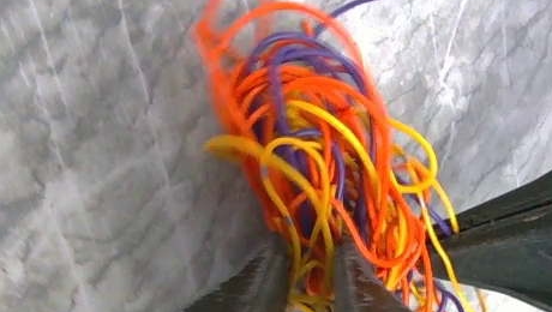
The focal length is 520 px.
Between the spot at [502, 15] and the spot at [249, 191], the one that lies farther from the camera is the spot at [502, 15].
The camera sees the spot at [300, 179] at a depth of 5.2 in.
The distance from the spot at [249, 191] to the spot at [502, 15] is 5.1 in.
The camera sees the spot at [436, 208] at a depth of 7.6 in.
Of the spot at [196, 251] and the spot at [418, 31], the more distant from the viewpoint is the spot at [418, 31].
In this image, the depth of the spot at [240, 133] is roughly 5.4 in.
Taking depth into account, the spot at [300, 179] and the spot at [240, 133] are 0.8 in apart.
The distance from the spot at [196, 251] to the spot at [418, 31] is 4.3 in.
